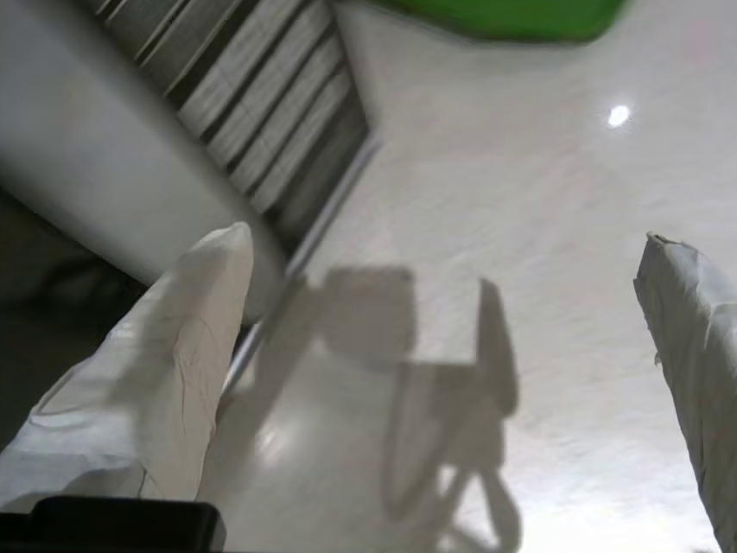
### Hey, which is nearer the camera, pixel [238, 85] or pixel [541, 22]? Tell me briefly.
Of pixel [541, 22] and pixel [238, 85], the one nearer the lens is pixel [238, 85].

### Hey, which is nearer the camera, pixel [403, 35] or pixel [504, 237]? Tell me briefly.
Of pixel [504, 237] and pixel [403, 35], the one nearer the lens is pixel [504, 237].

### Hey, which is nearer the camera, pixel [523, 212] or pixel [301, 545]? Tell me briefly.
Of pixel [301, 545] and pixel [523, 212], the one nearer the lens is pixel [301, 545].

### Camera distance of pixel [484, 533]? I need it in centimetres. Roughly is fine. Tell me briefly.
The estimated depth of pixel [484, 533] from the camera is 27 cm.

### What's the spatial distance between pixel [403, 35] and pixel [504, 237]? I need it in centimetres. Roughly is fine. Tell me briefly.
The segment joining pixel [403, 35] and pixel [504, 237] has a length of 17 cm.

